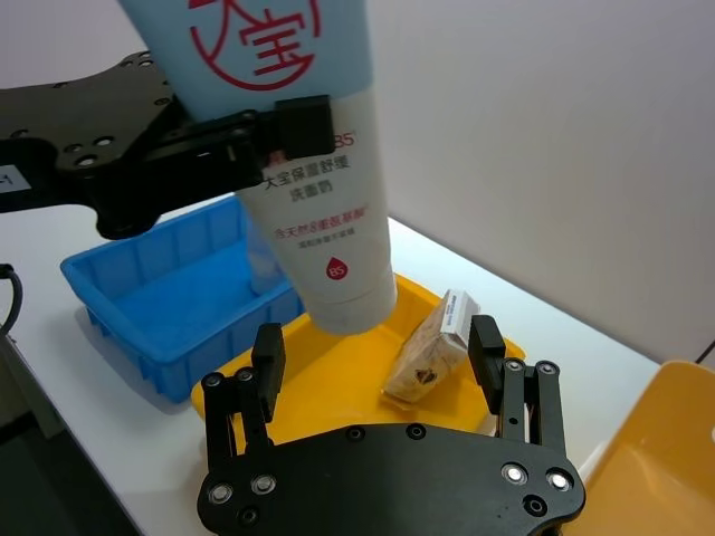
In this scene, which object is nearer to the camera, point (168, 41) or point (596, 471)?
point (168, 41)

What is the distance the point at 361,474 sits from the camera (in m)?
0.103

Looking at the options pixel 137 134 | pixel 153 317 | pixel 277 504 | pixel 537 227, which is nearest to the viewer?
pixel 277 504

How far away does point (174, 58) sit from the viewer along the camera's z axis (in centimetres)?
12.0

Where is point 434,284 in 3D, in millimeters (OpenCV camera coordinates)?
(98, 22, 579)

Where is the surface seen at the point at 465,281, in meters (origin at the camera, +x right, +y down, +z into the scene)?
(0.142, 0.020, 0.590)

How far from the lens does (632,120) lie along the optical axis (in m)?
0.442

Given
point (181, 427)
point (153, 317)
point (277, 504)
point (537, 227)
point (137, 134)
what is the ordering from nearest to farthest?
point (277, 504), point (137, 134), point (181, 427), point (153, 317), point (537, 227)

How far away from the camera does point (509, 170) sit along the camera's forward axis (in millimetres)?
548

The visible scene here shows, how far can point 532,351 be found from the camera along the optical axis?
0.508 metres

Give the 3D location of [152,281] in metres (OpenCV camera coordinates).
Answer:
(-0.241, 0.017, 0.509)

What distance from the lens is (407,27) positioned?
0.549m

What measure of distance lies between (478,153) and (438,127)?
65mm

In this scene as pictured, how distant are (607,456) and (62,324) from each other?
1.783 feet

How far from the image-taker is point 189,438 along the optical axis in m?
0.371

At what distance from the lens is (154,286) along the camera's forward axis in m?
0.506

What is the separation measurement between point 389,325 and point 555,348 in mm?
201

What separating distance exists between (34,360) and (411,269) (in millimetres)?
431

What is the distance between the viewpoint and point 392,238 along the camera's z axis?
651mm

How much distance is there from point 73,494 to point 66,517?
41 mm

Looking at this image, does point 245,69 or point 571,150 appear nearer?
point 245,69

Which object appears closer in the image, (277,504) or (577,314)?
(277,504)

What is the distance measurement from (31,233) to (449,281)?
1.746ft
